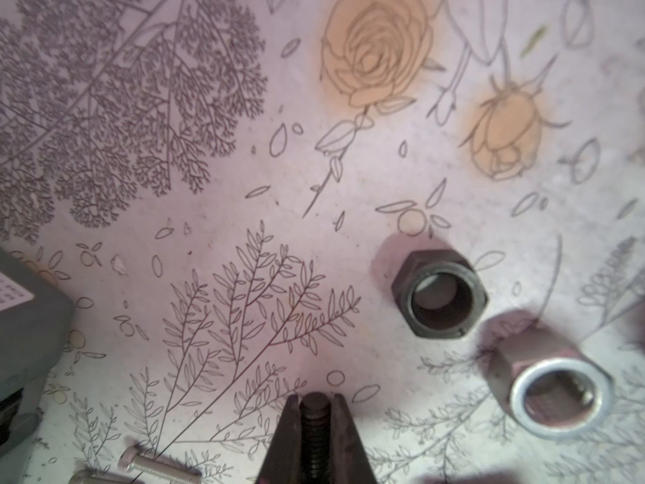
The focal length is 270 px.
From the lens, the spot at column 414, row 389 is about 0.085 meters away.
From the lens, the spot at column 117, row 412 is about 0.109 meters away.
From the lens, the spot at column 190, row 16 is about 0.072 meters away.
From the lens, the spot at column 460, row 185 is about 0.070 meters away.
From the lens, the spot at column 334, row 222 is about 0.078 meters away.
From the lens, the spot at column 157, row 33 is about 0.074 meters away.
